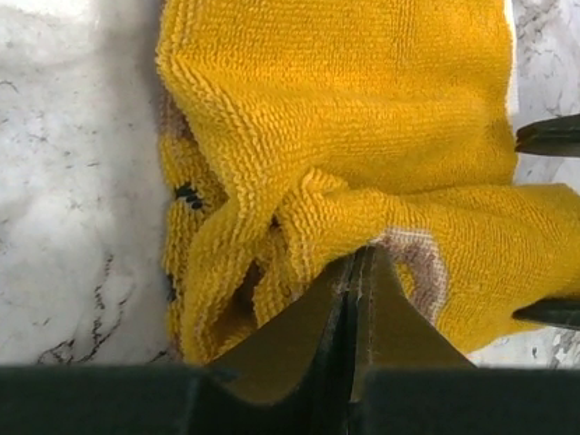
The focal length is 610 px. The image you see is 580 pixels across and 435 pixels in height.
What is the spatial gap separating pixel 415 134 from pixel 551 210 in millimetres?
52

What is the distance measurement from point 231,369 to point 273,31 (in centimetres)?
8.4

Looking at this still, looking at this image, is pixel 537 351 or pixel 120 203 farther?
pixel 537 351

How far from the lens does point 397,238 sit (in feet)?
0.470

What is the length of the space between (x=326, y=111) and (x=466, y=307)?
0.066 m

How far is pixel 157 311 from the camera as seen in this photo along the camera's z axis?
13.8cm

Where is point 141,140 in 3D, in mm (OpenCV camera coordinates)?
(-30, -16, 131)

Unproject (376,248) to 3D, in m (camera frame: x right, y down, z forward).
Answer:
(0.021, 0.007, 0.141)

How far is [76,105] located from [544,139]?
0.132 metres

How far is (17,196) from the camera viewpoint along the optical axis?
117mm

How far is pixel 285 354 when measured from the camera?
0.276ft

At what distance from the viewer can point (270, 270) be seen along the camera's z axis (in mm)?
129

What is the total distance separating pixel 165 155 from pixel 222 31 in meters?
0.029

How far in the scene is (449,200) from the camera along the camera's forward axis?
6.44 inches

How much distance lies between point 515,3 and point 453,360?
0.199 m

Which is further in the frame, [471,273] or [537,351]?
[537,351]

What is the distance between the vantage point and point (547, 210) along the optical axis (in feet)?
0.570

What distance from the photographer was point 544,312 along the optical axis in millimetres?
171

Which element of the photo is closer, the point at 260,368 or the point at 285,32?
the point at 260,368

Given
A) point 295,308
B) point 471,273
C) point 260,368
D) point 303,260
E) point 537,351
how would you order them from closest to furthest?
point 260,368
point 295,308
point 303,260
point 471,273
point 537,351

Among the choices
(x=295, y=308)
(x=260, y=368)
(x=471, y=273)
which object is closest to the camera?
(x=260, y=368)

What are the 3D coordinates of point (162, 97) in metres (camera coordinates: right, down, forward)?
(-0.026, -0.026, 0.133)

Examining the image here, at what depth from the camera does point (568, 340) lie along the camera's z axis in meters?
0.296
